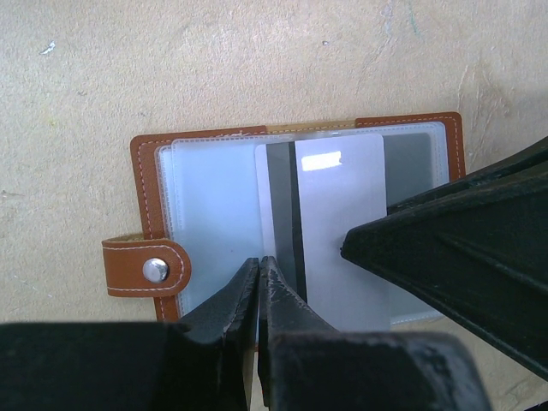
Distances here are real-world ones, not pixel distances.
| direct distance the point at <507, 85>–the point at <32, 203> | 24 cm |
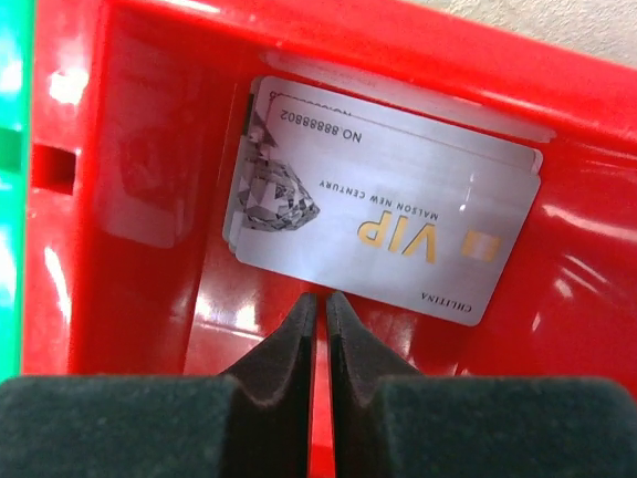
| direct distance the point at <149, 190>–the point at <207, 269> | 6 cm |
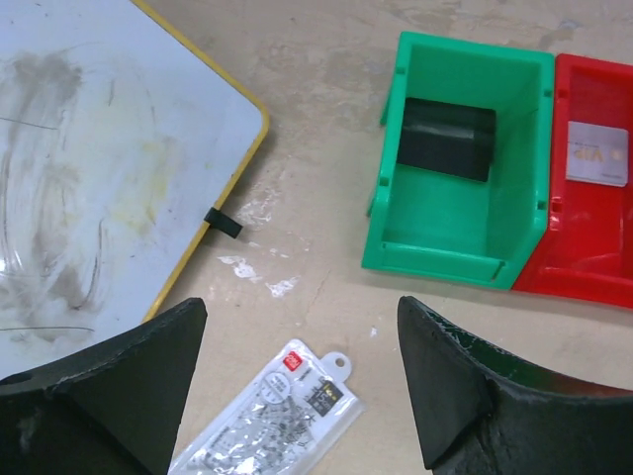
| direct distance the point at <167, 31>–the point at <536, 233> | 31 cm |
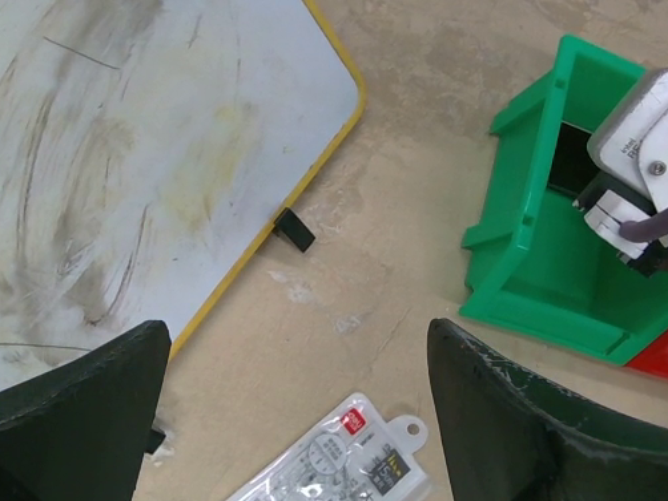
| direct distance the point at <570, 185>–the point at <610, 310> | 9 cm |
